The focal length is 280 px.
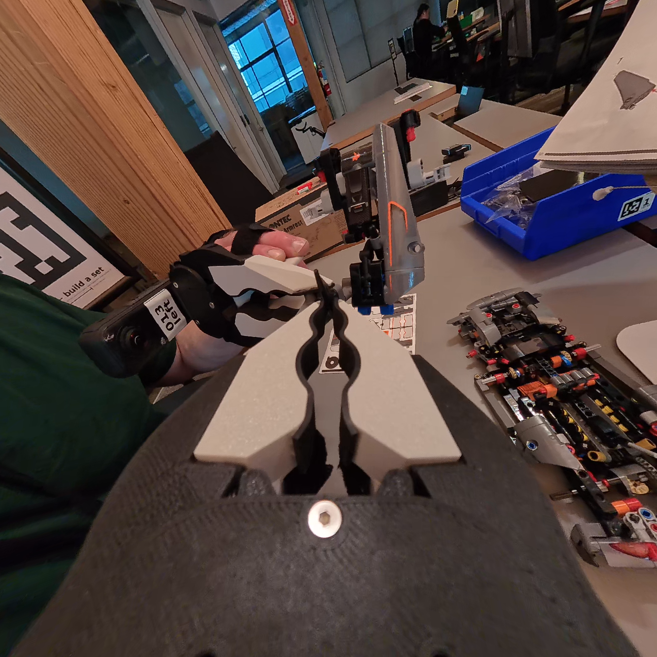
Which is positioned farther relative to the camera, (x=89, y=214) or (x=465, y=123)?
(x=89, y=214)

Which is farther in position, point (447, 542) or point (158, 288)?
point (158, 288)

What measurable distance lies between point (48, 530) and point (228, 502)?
12.81 inches

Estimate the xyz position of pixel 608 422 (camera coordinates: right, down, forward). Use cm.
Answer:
(23.3, 7.8, 22.9)

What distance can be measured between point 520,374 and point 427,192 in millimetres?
484

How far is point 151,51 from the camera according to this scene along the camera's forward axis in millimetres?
3207

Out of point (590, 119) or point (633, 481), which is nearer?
point (633, 481)

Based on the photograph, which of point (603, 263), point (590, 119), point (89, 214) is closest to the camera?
point (590, 119)

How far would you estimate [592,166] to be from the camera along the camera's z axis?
0.816ft

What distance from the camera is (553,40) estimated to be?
65.95 inches

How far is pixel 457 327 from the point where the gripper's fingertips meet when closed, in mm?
310

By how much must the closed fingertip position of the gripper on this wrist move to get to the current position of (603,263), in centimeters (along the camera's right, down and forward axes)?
(37.2, -7.3, 22.1)

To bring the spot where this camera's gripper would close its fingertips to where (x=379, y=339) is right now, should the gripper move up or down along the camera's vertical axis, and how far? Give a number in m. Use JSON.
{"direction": "down", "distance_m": 0.019}

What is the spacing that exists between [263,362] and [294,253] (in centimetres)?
15.2

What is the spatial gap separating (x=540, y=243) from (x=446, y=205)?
11.43 inches

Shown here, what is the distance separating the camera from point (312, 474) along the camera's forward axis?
33.2 centimetres

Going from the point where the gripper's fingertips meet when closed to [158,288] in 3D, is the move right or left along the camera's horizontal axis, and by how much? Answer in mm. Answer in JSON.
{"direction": "left", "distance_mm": 151}

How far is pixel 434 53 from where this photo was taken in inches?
162.34

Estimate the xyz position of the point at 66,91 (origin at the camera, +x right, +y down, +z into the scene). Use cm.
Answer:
(-41.9, -37.9, 44.1)

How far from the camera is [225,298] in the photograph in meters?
0.24

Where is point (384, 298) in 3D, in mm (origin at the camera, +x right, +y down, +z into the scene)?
(37, -20, 183)

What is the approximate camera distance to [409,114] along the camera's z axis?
0.501ft

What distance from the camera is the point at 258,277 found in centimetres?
19.4

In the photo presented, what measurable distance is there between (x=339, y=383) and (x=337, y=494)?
0.491ft

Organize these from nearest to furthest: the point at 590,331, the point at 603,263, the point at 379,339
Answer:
the point at 379,339 < the point at 590,331 < the point at 603,263

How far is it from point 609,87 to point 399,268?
28.3 cm

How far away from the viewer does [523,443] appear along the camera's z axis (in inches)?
9.37
